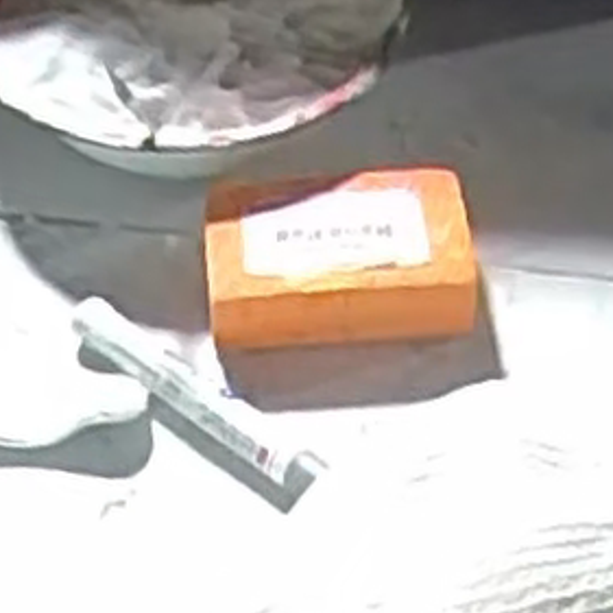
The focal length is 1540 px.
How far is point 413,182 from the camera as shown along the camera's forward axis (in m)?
0.547

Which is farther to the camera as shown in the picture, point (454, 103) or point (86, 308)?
point (454, 103)

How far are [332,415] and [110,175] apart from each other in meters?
0.147

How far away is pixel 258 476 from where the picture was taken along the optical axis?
49.8cm

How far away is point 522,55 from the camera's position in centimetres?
65.7

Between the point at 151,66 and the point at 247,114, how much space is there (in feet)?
0.138

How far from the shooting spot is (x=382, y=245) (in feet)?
1.760

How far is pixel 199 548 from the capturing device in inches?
19.35

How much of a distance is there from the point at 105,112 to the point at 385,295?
0.415 ft

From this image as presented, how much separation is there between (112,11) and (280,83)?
7.5 cm

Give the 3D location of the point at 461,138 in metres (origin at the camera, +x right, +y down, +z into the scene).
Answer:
(0.062, -0.068, 0.616)

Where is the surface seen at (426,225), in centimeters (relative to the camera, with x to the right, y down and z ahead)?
(4.2, -2.8, 53.8)

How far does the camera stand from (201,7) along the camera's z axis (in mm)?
609

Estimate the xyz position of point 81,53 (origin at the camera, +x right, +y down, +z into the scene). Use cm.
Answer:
(-8.6, -9.7, 58.6)

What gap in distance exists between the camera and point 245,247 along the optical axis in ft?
1.748

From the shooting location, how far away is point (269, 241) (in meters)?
0.538

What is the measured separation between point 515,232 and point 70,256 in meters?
0.169

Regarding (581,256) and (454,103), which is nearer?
(581,256)

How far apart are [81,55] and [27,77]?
2.3 centimetres

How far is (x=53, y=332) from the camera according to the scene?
0.544m
